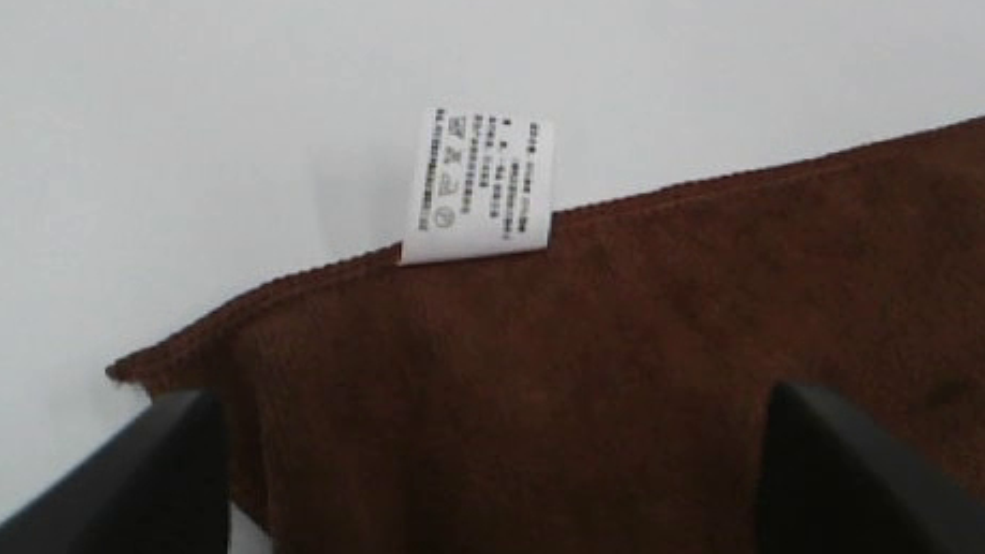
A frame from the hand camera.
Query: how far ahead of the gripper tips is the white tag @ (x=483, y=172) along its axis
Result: Roughly 3.3 in
